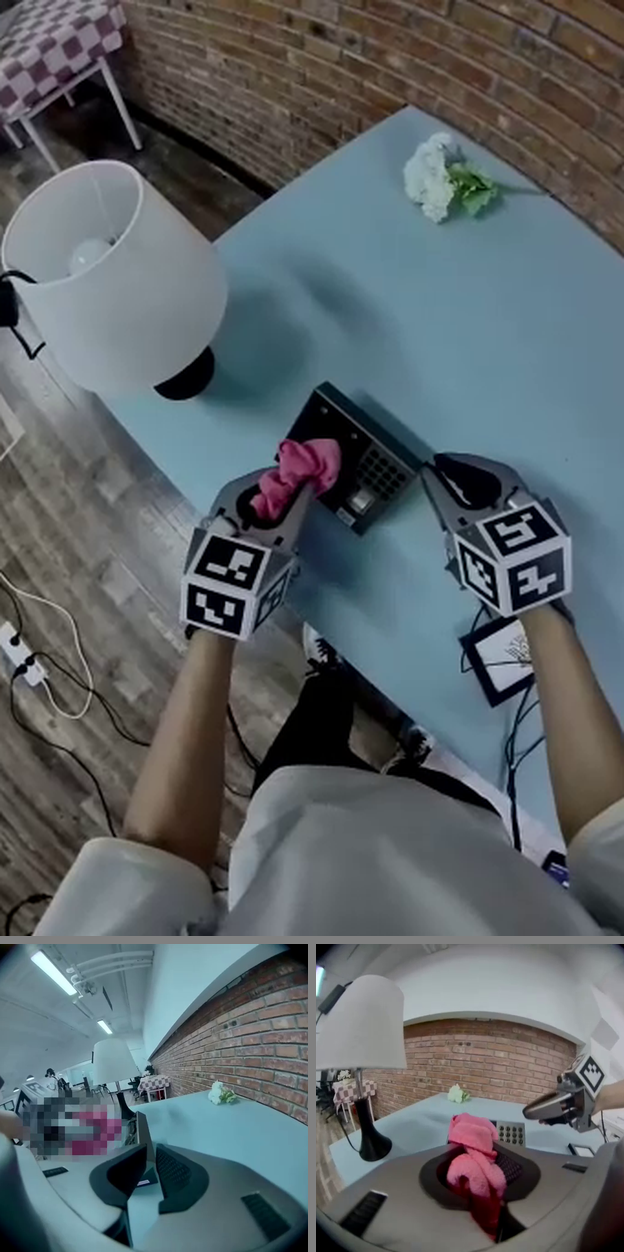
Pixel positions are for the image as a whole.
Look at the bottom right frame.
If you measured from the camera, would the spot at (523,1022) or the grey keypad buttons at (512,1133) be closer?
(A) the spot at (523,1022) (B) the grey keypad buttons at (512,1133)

(B)

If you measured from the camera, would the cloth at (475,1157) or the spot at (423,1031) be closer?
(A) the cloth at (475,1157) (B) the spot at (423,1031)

(A)

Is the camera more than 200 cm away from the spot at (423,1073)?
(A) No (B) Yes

(A)

